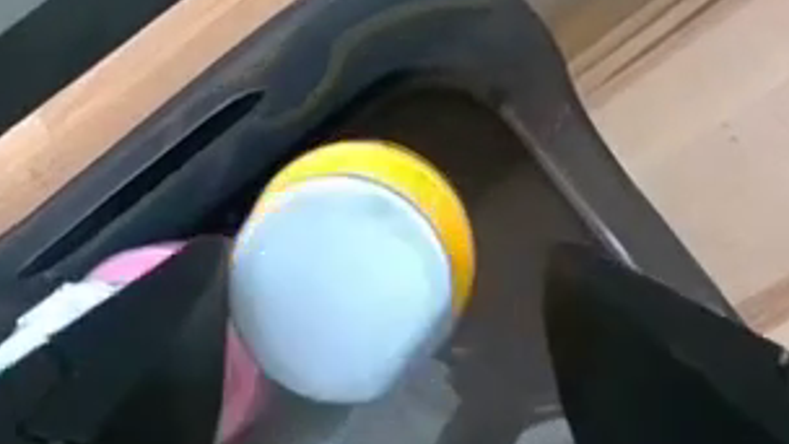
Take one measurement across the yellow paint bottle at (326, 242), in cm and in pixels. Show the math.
Real size ≈ 2.5 cm
Edge pixels: (272, 180), (420, 351)
Size in pixels = √((420 − 272)² + (351 − 180)²) = 226 px
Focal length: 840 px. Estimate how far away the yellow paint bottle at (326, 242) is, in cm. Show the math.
Distance from the camera = focal length × real size ÷ size in pixels = 840 × 2.5 ÷ 226 = 9.3 cm
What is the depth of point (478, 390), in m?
0.189
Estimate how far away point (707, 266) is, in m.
0.185
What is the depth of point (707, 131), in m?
0.185
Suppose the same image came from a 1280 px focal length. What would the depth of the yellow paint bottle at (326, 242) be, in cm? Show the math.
Distance from the camera = focal length × real size ÷ size in pixels = 1280 × 2.5 ÷ 226 = 14.2 cm
